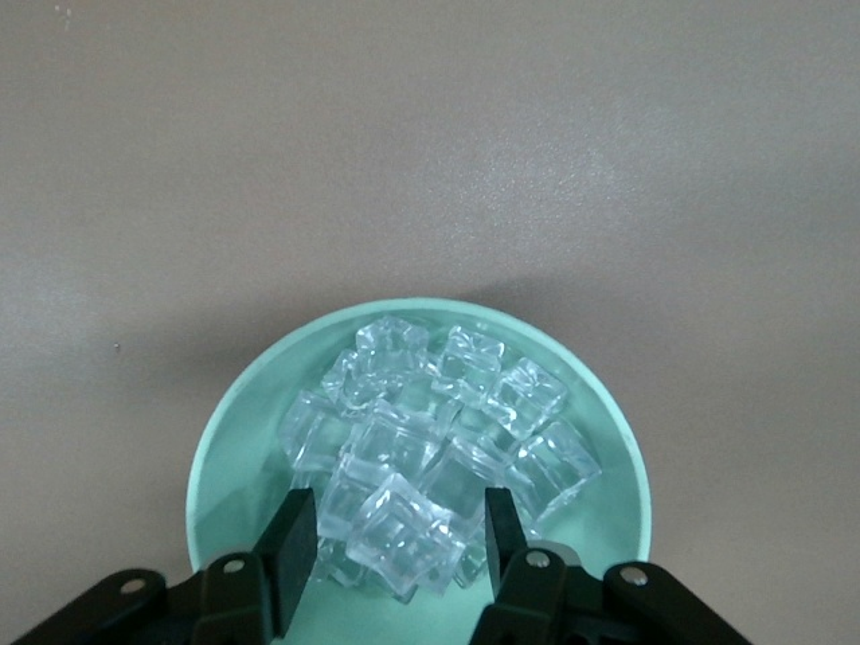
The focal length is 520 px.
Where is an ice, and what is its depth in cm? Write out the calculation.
Position in the image: (527, 395)
Opposite edges: (501, 425), (547, 372)
Span in pixels = √((547 - 501)² + (425 - 372)²) = 70 px
Physical span ≈ 2.3 cm
Depth = focal length × physical span / span in pixels = 520 × 2.3 / 70 = 17.1 cm
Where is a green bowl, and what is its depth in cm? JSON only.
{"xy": [239, 470], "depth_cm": 16.6}
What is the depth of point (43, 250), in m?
0.195
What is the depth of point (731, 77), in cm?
18.3
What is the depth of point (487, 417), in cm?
17.3
